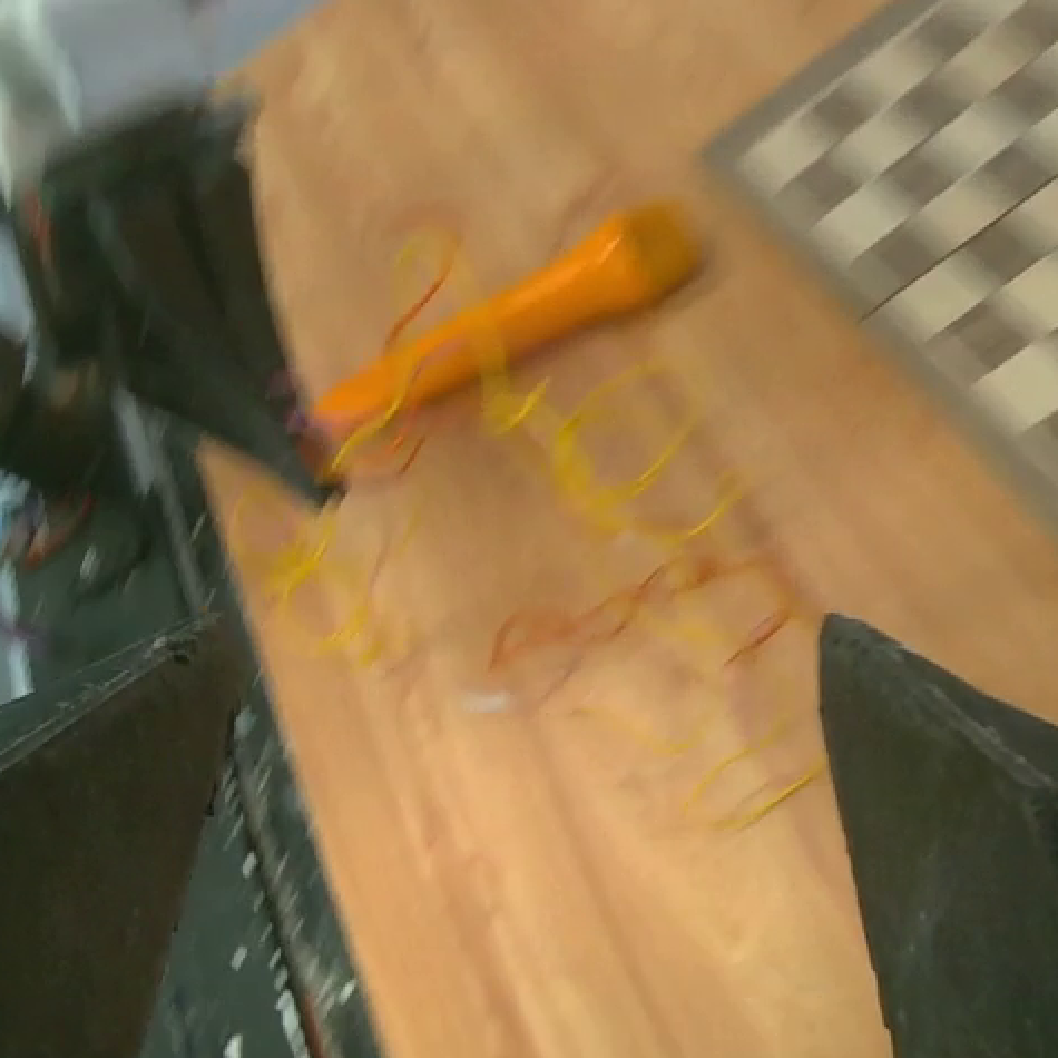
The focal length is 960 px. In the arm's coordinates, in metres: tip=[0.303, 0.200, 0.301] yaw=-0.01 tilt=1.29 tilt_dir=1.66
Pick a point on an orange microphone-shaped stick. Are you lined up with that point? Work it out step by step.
Orange microphone-shaped stick: at (631, 261)
Where the gripper would land if it went straight down: (777, 821)
Gap right in the image: about -0.042 m
Gap up in the image: about 0.265 m
Image right, in the arm's axes = (cos(yaw), sin(yaw)) = (cos(-0.01), sin(-0.01)) = (1.000, -0.010)
Image up, in the arm's axes = (-sin(yaw), cos(yaw)) = (0.010, 1.000)
Move = gap right * image right + gap up * image up = -0.042 * (1.000, -0.010) + 0.265 * (0.010, 1.000) = (-0.039, 0.265) m
New position = tip + move = (0.303, 0.200) + (-0.039, 0.265) = (0.264, 0.465) m
Distance to move = sqrt((-0.039)^2 + 0.265^2) = 0.268 m
Lined up (within 0.02 m)? 0.268 >= 0.02, so no
